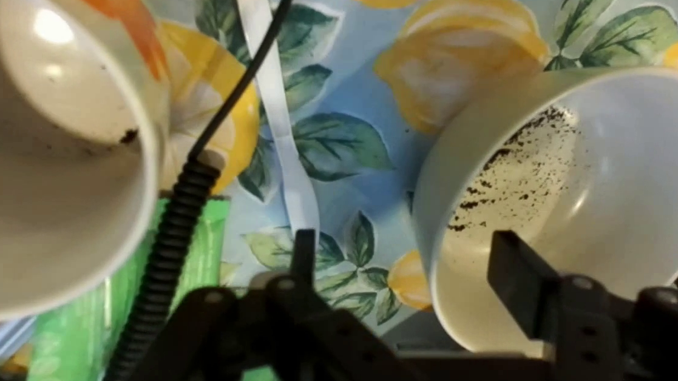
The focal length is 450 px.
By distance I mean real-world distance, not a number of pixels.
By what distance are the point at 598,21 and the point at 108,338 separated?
0.275 meters

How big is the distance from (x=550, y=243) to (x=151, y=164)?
0.236 m

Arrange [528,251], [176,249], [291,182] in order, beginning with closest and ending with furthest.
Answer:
[528,251]
[176,249]
[291,182]

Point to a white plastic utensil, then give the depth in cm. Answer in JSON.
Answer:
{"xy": [277, 110], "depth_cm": 20.2}

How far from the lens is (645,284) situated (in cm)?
22.9

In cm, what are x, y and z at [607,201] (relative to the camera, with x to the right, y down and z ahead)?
(14.6, 0.6, 24.8)

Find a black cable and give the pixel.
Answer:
(172,249)

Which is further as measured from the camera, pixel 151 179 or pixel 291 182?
pixel 291 182

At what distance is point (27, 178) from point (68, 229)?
4.3cm

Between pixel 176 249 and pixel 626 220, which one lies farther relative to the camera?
pixel 626 220

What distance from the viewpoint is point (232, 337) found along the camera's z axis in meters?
0.110

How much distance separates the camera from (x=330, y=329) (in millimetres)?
94

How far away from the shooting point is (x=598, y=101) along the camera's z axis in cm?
22.0

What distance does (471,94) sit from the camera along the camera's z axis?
22.6cm

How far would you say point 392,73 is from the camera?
8.26 inches

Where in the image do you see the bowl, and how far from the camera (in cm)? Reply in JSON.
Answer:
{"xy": [583, 216], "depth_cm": 25.7}

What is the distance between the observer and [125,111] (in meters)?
0.178

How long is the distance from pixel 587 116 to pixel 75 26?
0.759ft

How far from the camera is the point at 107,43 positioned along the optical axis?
8.7cm

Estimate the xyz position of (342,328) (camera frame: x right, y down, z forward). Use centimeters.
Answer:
(0.1, 2.9, 9.4)
